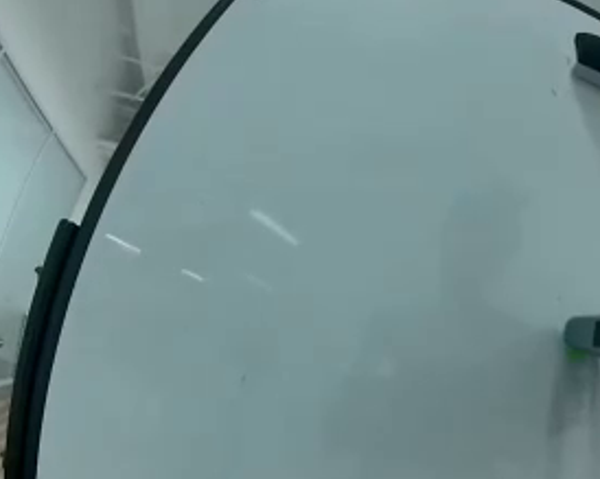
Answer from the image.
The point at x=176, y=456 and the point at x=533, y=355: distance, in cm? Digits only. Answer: 31.8
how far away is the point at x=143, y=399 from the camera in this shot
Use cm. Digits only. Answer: 25.4
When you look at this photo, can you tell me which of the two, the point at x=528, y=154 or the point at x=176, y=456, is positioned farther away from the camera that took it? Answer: point at x=528, y=154
